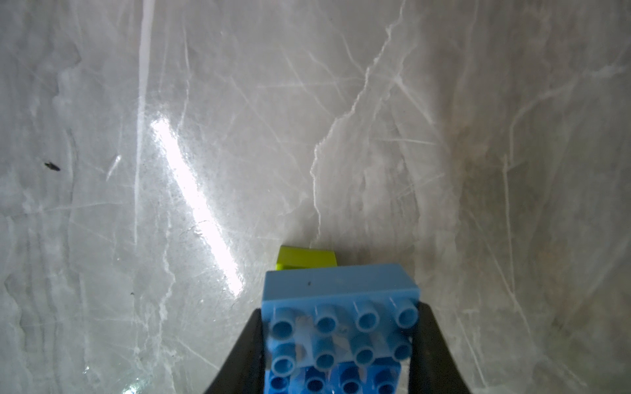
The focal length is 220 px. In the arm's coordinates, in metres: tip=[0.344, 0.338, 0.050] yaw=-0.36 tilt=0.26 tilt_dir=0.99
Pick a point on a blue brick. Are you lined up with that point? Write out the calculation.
Blue brick: at (340, 286)
Going straight down, the gripper lands at: (315, 322)
Gap right in the image: about 0.009 m
Gap up in the image: about 0.017 m
Image right, in the arm's axes = (cos(yaw), sin(yaw)) = (cos(-0.36), sin(-0.36)) = (0.936, -0.352)
Image up, in the arm's axes = (-sin(yaw), cos(yaw)) = (0.352, 0.936)
Move = gap right * image right + gap up * image up = 0.009 * (0.936, -0.352) + 0.017 * (0.352, 0.936) = (0.014, 0.013) m
Goal = tip + move = (0.344, 0.338) + (0.014, 0.013) = (0.358, 0.351) m
Length of the move = sqrt(0.014^2 + 0.013^2) = 0.019 m
Lined up (within 0.02 m)? 0.019 < 0.02, so yes
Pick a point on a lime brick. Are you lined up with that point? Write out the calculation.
Lime brick: at (306, 256)
Going straight down, the gripper lands at: (315, 322)
Gap right in the image: about -0.004 m
Gap up in the image: about 0.013 m
Image right, in the arm's axes = (cos(yaw), sin(yaw)) = (cos(-0.36), sin(-0.36)) = (0.936, -0.352)
Image up, in the arm's axes = (-sin(yaw), cos(yaw)) = (0.352, 0.936)
Move = gap right * image right + gap up * image up = -0.004 * (0.936, -0.352) + 0.013 * (0.352, 0.936) = (0.001, 0.014) m
Goal = tip + move = (0.344, 0.338) + (0.001, 0.014) = (0.345, 0.352) m
Length of the move = sqrt(0.001^2 + 0.014^2) = 0.014 m
Lined up (within 0.02 m)? 0.014 < 0.02, so yes
